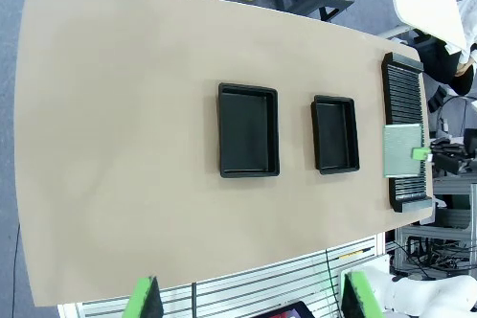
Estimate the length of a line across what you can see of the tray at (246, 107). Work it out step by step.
Real size ~ 12.6 cm
Opposite edges: (219, 131), (277, 129)
Apparent size = sqrt((277 - 219)**2 + (131 - 129)**2) = 58 px
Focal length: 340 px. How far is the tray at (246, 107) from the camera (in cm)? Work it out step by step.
Depth = focal length * real size / apparent size = 340 * 12.6 / 58 = 73.9 cm
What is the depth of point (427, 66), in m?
2.173
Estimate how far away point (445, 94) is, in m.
2.841
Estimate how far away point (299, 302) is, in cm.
96.4
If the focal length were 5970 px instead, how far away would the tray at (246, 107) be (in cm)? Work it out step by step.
Depth = focal length * real size / apparent size = 5970 * 12.6 / 58 = 1296.9 cm
